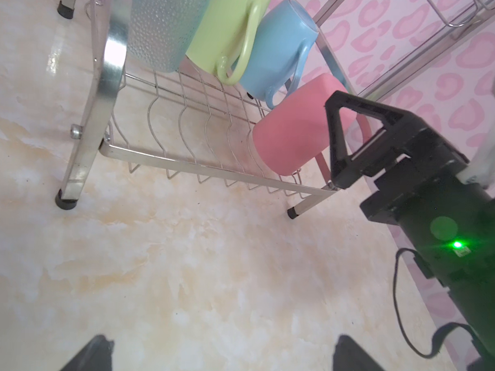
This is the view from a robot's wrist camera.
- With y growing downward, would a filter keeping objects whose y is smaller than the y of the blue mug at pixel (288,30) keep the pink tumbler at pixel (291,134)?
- No
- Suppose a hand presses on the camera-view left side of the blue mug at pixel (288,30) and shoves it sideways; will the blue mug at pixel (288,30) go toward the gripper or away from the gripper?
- Away from the gripper
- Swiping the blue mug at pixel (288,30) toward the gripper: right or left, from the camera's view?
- Left
